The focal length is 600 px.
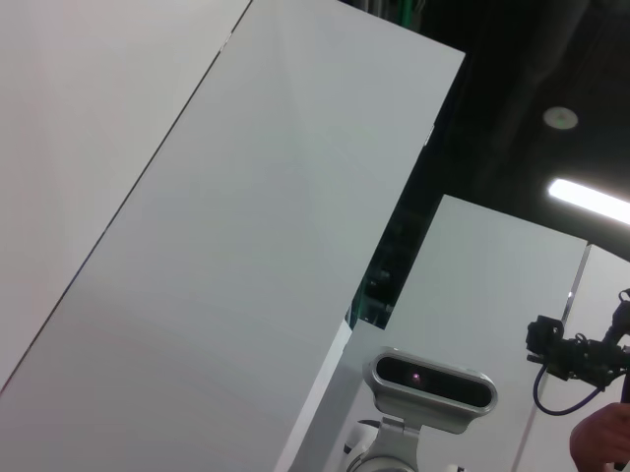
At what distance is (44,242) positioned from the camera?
0.82 m

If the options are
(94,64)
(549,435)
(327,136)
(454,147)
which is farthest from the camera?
(454,147)

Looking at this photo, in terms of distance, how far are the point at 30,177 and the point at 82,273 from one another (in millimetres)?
198

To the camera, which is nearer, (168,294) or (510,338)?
(168,294)

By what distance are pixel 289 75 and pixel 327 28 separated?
12.1 centimetres

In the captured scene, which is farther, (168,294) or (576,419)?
(576,419)

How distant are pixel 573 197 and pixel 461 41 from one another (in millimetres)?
1030

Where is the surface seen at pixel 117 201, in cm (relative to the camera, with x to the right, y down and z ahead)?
(-29.3, -5.8, 92.3)

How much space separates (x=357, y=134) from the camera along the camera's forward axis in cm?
100.3

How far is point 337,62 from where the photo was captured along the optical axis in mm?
1051

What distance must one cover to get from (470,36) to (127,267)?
2712 millimetres

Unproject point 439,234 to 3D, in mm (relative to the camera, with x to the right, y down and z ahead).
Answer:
(333, -11, 1526)

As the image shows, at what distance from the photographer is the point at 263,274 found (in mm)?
918

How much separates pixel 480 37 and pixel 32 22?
2829 millimetres

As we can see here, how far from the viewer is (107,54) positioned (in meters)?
0.79

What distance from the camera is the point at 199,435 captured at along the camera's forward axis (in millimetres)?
839

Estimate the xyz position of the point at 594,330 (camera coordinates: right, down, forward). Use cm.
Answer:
(65.7, 21.3, 139.4)

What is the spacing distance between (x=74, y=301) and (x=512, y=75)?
2.90 m

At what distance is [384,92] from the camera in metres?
1.03

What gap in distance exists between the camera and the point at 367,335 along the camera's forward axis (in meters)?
2.85

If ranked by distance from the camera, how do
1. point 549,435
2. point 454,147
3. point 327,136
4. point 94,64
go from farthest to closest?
point 454,147
point 549,435
point 327,136
point 94,64

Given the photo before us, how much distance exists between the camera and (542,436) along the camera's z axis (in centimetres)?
131.2

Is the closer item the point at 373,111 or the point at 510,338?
the point at 373,111
